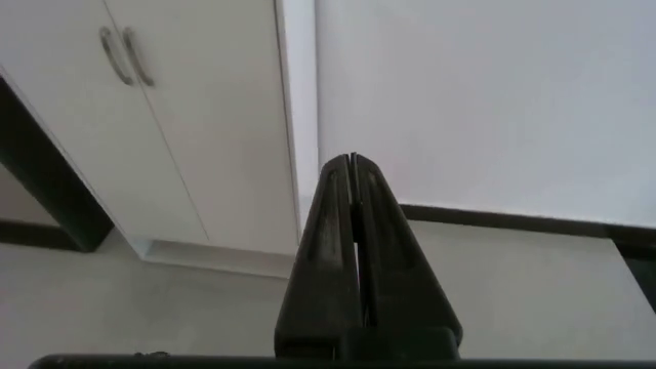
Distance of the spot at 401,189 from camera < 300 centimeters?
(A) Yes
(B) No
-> (A) Yes
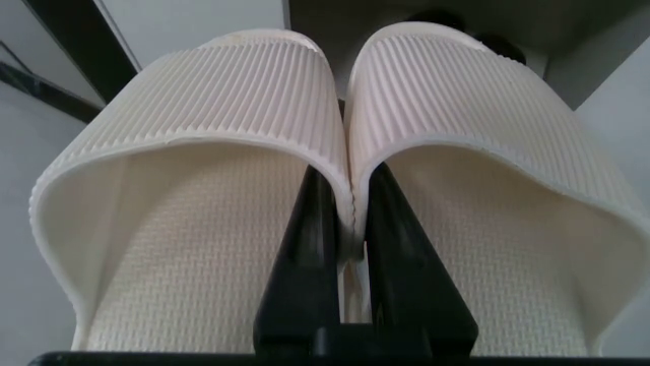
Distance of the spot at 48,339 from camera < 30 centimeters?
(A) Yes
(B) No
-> (B) No
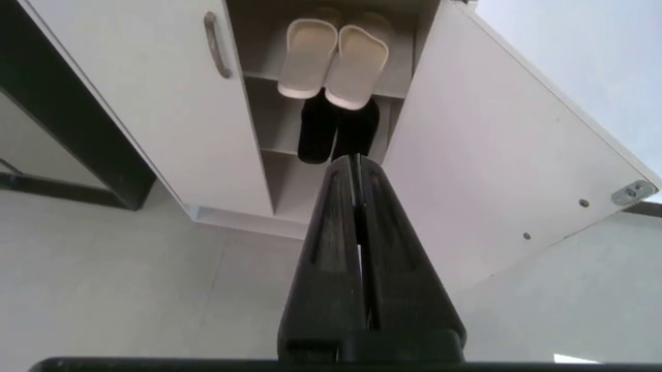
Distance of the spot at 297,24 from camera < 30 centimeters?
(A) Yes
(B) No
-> (B) No
